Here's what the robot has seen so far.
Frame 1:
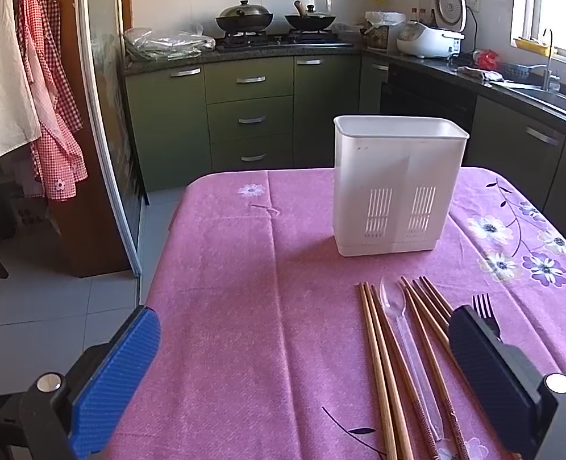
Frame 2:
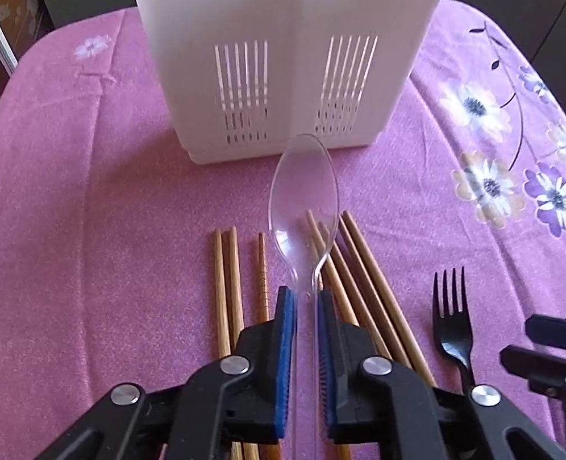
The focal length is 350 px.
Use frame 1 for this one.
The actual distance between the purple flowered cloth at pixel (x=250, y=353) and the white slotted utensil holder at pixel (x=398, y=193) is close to nine inches.
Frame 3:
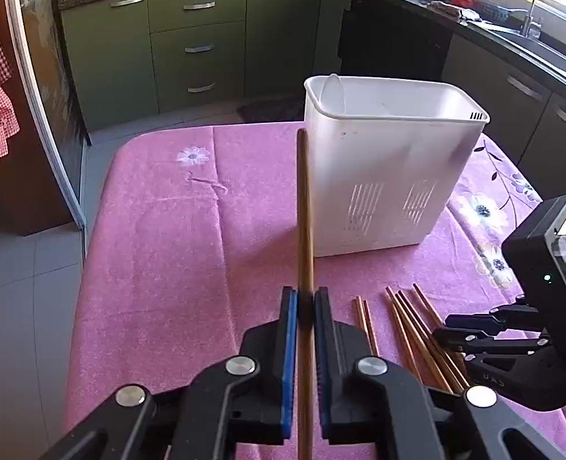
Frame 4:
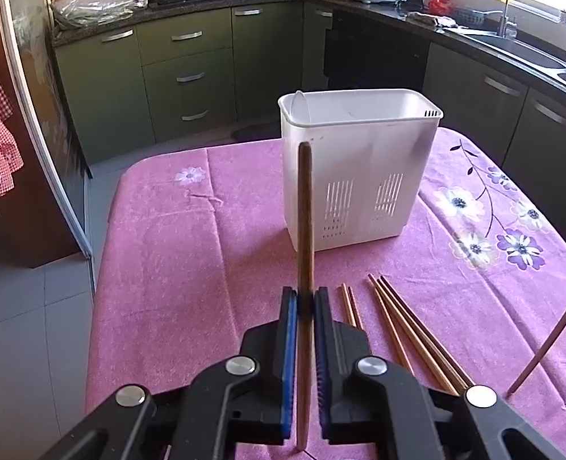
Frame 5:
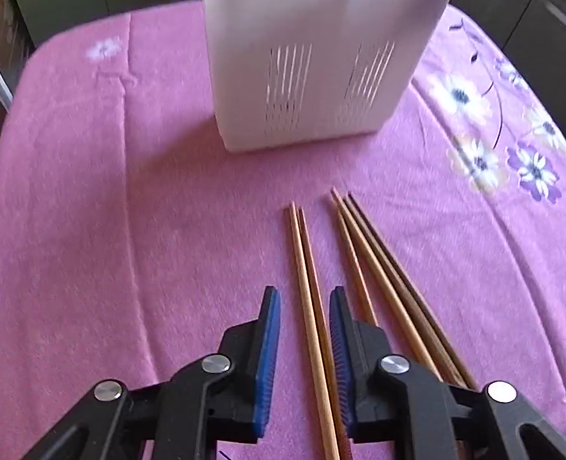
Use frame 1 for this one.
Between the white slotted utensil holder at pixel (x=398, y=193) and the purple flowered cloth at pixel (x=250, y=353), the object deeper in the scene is the white slotted utensil holder.
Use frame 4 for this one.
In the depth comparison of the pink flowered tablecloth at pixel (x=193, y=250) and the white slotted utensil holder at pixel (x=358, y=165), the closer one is the white slotted utensil holder.
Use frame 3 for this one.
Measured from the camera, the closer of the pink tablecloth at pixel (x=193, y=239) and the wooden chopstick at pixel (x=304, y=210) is the wooden chopstick.
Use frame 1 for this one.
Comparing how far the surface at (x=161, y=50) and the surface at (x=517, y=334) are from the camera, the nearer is the surface at (x=517, y=334).
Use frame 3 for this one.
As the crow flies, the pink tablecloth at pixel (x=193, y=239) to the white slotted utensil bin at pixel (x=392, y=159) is eight inches.
